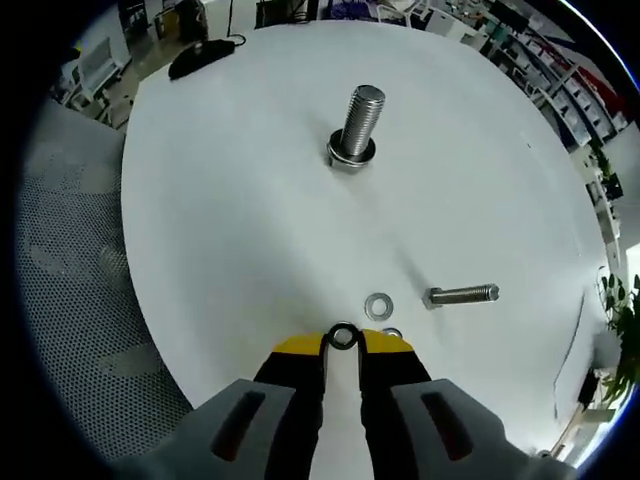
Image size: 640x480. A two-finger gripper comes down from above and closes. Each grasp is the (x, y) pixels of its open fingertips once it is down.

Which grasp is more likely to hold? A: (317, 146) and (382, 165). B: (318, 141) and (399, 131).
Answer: B

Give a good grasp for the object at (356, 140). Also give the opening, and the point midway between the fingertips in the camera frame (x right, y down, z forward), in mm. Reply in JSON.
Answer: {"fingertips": [[327, 121], [386, 138]], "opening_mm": 41, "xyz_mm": [16, -72, 124]}

